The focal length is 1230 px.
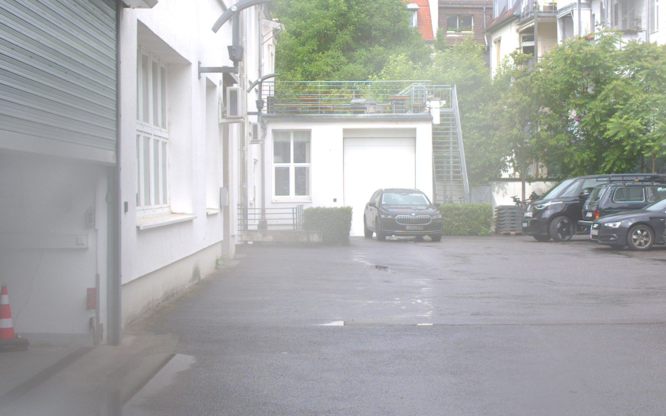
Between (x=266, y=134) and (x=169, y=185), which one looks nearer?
(x=169, y=185)

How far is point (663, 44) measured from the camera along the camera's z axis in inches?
1885

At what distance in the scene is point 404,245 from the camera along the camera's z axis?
100 ft

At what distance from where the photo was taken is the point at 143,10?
40.3 feet

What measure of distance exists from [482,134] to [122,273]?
135 feet

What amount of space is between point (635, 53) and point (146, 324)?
38.9 meters

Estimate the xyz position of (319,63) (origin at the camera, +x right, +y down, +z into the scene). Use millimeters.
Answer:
(-750, -8290, 71012)

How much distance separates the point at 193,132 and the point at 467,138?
35.4m

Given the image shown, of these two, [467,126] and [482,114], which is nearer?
[467,126]

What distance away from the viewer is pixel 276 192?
40.9m

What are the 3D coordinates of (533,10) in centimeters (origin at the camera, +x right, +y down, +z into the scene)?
(1117, -1095, 6867)

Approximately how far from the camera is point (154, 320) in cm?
1295

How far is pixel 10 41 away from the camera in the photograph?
24.8ft

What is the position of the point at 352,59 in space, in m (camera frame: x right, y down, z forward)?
(1.07, -8.30, 69.07)

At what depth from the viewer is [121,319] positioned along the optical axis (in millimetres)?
11548

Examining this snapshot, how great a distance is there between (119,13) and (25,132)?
3.47 meters

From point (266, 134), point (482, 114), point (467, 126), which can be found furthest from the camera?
point (482, 114)

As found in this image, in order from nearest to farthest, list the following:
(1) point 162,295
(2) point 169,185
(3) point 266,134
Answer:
(1) point 162,295
(2) point 169,185
(3) point 266,134

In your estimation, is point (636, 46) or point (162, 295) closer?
point (162, 295)

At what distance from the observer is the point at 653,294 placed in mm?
17377

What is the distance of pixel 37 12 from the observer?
829cm

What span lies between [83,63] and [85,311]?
9.00 feet

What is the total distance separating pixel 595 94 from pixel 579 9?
697 inches
